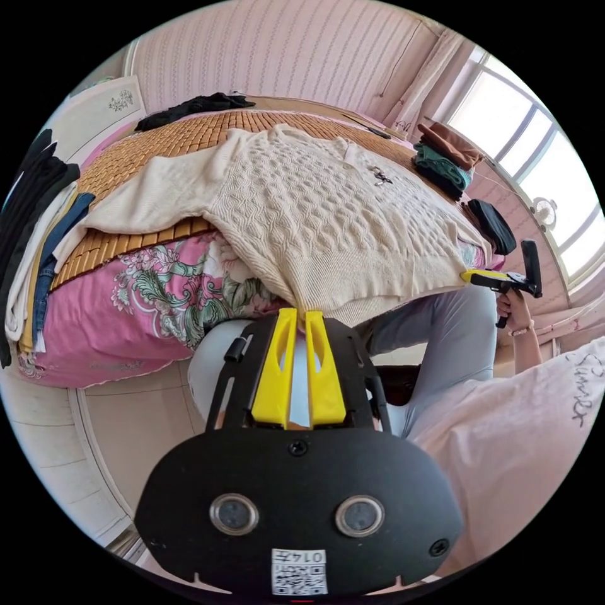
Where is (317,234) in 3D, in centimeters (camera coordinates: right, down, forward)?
(1.9, -10.8, 24.7)

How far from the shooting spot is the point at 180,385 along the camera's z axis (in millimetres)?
600

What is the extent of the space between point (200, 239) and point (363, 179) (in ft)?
1.232

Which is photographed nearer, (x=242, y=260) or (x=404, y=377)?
(x=242, y=260)

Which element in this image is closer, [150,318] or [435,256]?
[150,318]

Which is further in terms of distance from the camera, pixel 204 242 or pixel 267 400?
pixel 204 242

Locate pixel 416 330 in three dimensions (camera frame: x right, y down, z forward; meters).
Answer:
(0.418, 0.082, 0.585)

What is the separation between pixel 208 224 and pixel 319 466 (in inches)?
11.09

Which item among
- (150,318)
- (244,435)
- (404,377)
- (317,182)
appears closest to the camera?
(244,435)

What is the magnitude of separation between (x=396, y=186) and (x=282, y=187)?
351 mm

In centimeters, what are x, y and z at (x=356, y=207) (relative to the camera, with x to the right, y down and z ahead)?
(9.4, -18.4, 28.4)

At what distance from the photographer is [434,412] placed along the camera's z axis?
302mm

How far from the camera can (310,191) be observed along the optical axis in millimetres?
276

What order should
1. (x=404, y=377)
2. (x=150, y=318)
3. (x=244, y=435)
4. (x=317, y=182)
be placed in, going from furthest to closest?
1. (x=404, y=377)
2. (x=317, y=182)
3. (x=150, y=318)
4. (x=244, y=435)

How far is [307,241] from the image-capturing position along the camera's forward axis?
23.8 centimetres

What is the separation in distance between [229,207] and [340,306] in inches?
8.36

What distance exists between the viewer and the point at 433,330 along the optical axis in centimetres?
48.5

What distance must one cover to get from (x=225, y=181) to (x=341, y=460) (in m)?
0.361

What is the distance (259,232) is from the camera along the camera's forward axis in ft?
0.718

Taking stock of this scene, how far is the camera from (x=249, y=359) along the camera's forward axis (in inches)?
3.20

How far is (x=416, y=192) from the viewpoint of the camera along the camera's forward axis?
419mm

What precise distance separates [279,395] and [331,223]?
26.0 cm

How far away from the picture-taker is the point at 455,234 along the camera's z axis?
362 mm
